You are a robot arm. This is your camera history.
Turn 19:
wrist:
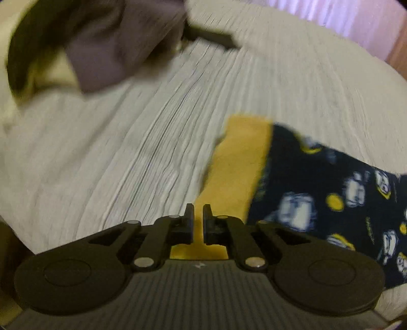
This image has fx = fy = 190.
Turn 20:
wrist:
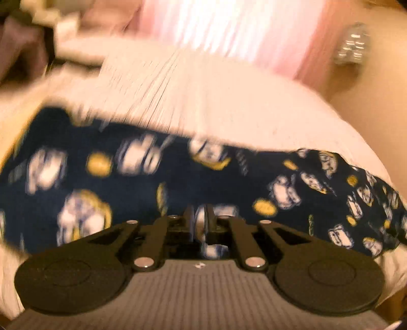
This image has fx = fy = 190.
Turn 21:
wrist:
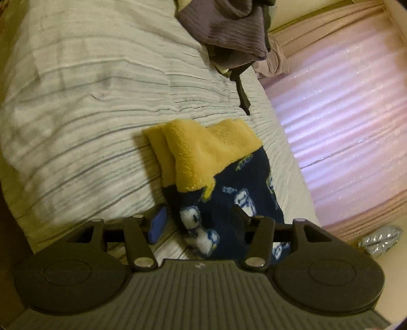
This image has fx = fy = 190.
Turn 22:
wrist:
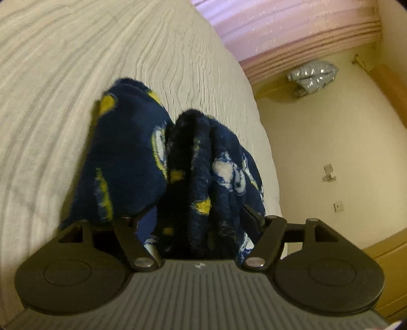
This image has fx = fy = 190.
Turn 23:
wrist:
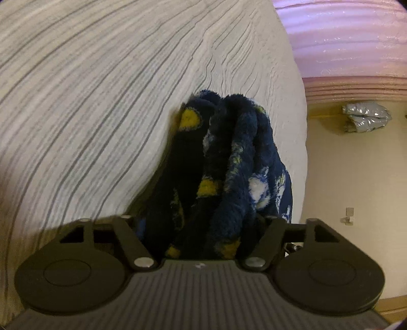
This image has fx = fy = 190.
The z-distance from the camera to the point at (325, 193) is 1602 mm.
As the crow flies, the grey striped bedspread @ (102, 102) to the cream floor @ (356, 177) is 2172 mm.
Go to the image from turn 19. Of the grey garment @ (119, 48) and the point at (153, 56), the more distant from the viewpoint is the point at (153, 56).
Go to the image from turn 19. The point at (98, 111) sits 247 mm from the camera.
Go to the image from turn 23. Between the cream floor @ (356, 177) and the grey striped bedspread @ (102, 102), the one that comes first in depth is the grey striped bedspread.
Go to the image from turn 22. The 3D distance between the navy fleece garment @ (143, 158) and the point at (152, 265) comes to 89 mm.
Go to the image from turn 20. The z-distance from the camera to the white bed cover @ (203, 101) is 492 mm.
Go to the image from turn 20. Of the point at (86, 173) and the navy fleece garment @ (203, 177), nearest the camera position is the point at (86, 173).
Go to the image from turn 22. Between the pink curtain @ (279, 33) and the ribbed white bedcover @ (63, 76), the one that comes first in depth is the ribbed white bedcover.
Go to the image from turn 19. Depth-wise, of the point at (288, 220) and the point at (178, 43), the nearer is the point at (288, 220).
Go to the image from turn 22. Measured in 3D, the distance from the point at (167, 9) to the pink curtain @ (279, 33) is 1653 mm.
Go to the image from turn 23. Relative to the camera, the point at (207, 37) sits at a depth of 258 mm.
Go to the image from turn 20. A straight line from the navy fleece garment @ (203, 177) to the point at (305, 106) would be 819 mm long.
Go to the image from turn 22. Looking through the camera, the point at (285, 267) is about 53 mm away.
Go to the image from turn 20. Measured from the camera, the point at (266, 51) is 1661 mm away.
